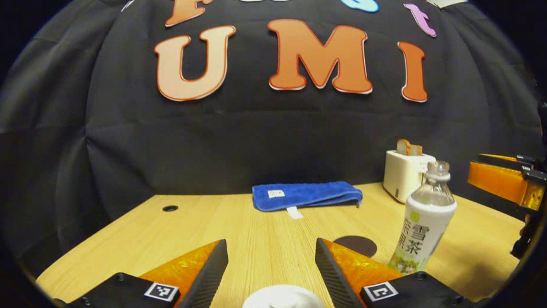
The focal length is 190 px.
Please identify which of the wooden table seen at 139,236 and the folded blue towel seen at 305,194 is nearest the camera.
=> wooden table
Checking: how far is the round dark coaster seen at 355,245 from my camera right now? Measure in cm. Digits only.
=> 32.4
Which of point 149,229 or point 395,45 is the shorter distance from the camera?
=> point 149,229
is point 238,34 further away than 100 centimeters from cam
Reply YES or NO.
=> NO
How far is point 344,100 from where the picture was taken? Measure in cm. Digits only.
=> 57.0
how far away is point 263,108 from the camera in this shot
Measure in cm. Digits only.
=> 59.8
